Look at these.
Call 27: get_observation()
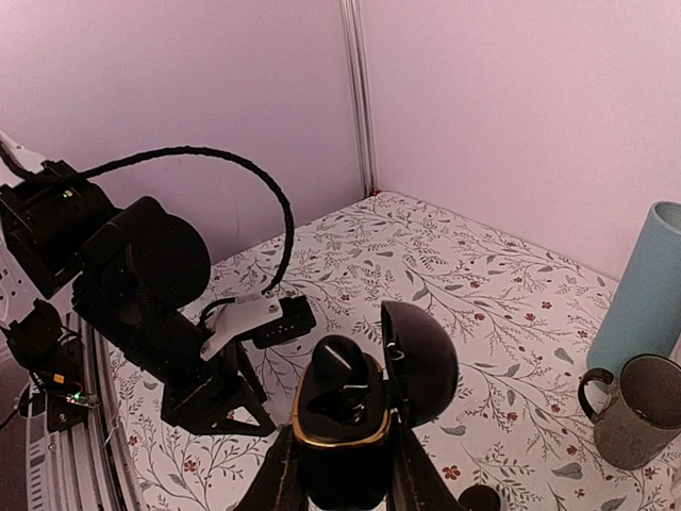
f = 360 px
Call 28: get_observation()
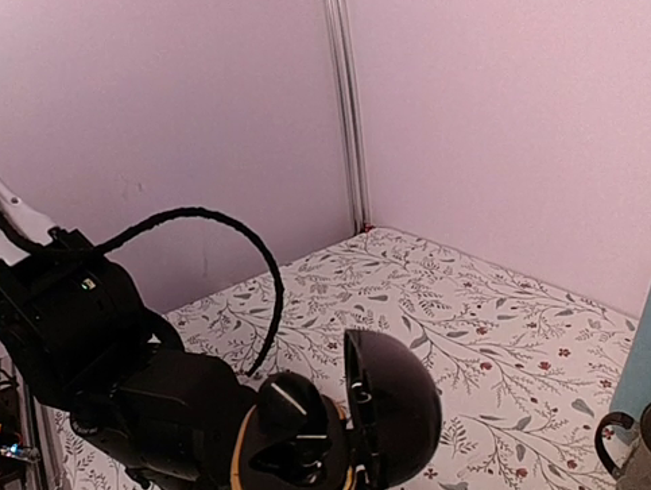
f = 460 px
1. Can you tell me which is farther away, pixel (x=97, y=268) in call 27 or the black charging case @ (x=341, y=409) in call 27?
pixel (x=97, y=268) in call 27
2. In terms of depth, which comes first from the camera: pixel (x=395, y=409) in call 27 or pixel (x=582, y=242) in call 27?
pixel (x=395, y=409) in call 27
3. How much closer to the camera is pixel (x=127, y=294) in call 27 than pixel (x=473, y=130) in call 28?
51.4cm
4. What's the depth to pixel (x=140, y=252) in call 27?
~18.2cm
